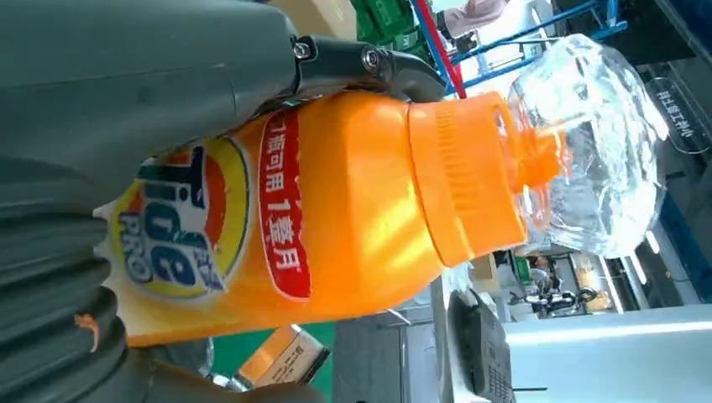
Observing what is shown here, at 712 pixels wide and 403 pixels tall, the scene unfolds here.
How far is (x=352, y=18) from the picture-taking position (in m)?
0.843

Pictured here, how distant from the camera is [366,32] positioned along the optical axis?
265.5 cm

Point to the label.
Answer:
(180,222)
